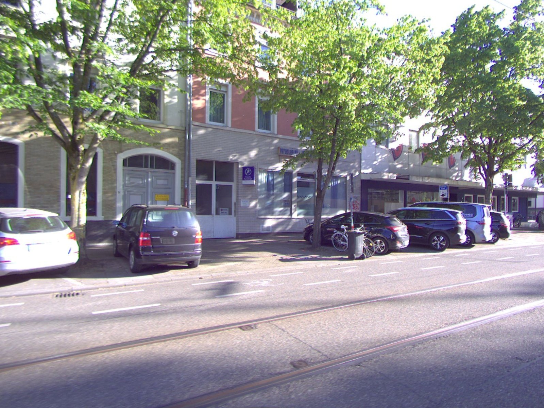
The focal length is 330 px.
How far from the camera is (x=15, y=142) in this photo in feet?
37.7

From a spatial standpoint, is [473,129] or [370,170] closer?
[473,129]

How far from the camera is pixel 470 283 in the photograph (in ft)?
22.7

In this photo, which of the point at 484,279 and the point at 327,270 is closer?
the point at 484,279

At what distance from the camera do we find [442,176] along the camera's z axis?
2227 centimetres

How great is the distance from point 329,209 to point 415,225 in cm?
584

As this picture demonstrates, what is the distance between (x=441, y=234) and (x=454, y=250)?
2.47 ft

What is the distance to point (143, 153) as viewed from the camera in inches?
551

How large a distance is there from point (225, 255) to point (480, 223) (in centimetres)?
1148

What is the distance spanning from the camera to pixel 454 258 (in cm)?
1084

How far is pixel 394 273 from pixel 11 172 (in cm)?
1290

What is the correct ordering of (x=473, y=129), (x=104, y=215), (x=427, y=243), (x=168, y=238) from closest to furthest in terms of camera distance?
1. (x=168, y=238)
2. (x=104, y=215)
3. (x=427, y=243)
4. (x=473, y=129)

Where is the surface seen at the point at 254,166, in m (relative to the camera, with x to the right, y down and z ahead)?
(-0.87, -1.77, 16.60)

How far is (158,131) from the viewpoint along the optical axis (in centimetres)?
1413

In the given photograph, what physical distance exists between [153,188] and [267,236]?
577 centimetres

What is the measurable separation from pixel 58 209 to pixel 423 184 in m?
22.0

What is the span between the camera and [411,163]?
23.0 metres

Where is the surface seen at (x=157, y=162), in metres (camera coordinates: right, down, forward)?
(-4.92, -1.71, 14.31)

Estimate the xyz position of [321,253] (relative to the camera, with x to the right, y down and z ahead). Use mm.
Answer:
(1715, 1646, 11656)

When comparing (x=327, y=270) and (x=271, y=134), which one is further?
(x=271, y=134)

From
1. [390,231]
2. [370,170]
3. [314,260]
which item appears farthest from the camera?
[370,170]

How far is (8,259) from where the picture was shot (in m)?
6.23

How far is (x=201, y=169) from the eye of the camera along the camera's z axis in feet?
66.8
